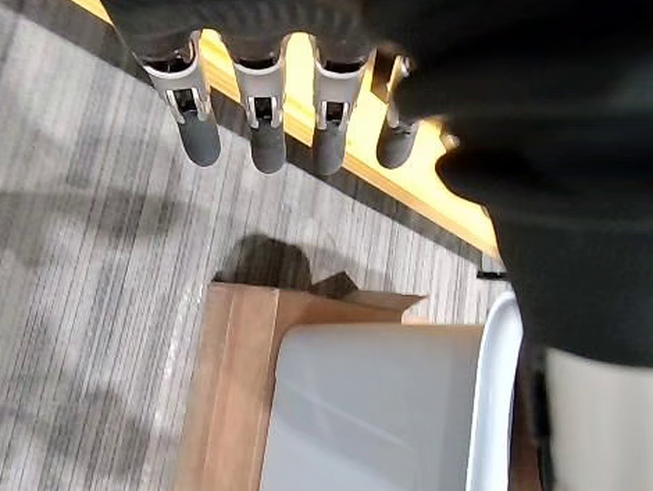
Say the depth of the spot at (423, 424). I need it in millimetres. About 379 mm.
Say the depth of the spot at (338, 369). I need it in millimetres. About 462 mm.
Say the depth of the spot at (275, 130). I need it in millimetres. About 157 mm.
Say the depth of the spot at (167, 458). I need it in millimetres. About 573 mm.
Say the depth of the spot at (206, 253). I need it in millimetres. About 625 mm.
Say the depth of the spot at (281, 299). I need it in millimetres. About 540 mm.
